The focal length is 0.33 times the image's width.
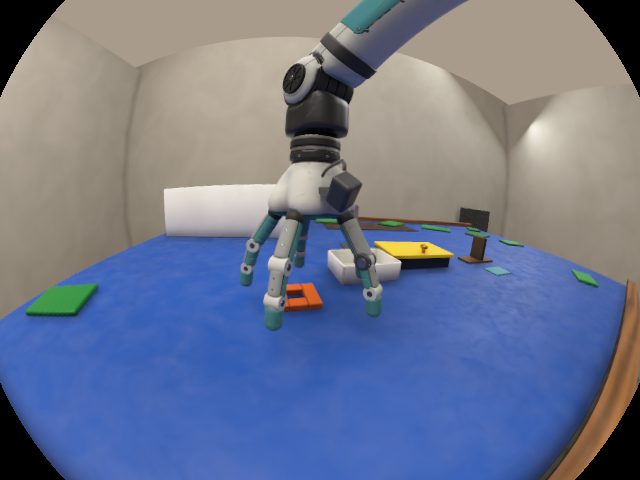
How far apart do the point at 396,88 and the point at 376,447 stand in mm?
2163

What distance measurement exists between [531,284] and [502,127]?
262.6 centimetres

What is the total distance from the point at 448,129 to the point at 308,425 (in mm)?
2320

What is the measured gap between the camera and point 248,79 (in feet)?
4.424

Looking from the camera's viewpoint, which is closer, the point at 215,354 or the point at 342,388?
the point at 342,388

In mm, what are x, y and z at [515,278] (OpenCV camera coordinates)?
(531, 105, 392)

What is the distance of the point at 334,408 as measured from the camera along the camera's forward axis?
0.139 meters

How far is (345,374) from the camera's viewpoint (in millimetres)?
180

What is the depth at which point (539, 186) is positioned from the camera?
4.348 ft

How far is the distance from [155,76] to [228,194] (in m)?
2.020

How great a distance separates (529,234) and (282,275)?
270.9 centimetres

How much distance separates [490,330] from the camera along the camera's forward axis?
0.721 ft

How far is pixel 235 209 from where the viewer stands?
0.698m

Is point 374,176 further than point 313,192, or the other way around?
point 374,176

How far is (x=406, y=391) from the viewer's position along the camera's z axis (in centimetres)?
15.2

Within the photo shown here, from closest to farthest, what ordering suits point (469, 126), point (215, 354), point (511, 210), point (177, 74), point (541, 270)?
point (215, 354)
point (541, 270)
point (177, 74)
point (469, 126)
point (511, 210)

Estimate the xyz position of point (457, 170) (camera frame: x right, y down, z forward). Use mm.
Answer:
(1373, -694, 1720)

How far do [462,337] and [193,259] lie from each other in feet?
1.917

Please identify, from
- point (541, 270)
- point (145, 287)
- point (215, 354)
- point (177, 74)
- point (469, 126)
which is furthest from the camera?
point (469, 126)

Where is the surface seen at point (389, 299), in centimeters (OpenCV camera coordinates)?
(11.8, 10.1, 33.6)

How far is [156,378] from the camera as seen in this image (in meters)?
0.132

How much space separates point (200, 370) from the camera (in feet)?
0.530

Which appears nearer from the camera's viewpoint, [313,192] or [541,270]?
[313,192]
